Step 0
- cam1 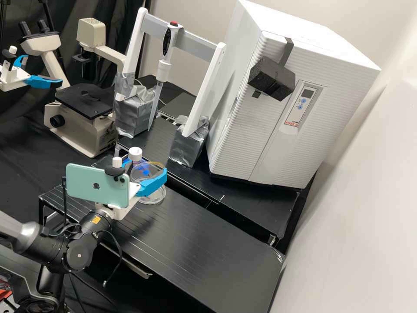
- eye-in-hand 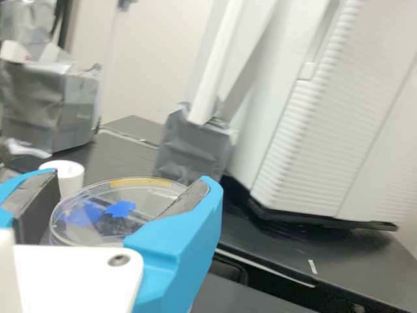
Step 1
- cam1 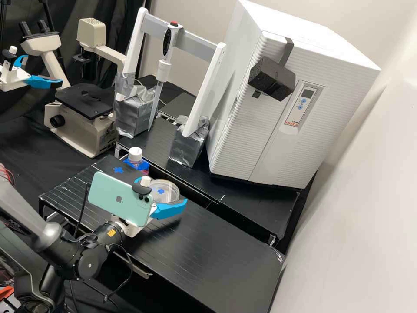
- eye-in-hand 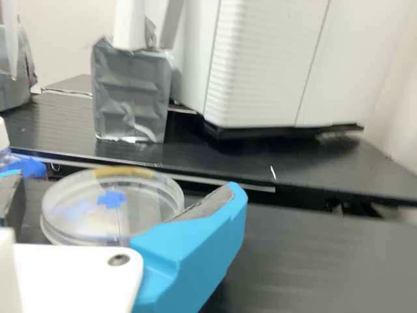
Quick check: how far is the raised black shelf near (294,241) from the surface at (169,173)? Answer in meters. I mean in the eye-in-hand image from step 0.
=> Best guess: 0.194 m.
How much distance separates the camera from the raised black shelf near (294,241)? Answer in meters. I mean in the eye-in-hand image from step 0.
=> That's 0.386 m.
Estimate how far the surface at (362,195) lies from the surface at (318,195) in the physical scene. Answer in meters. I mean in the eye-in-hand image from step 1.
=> About 0.047 m apart.
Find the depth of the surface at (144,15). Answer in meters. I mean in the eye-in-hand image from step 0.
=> 1.007 m or so.
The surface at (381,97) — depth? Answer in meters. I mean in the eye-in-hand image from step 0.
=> About 0.358 m.
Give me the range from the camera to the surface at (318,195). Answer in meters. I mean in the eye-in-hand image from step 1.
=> About 0.321 m from the camera.
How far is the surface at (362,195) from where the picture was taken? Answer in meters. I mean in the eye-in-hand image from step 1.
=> 0.318 m from the camera.
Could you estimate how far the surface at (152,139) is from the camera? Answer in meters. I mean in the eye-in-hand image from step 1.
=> I'd say 0.379 m.
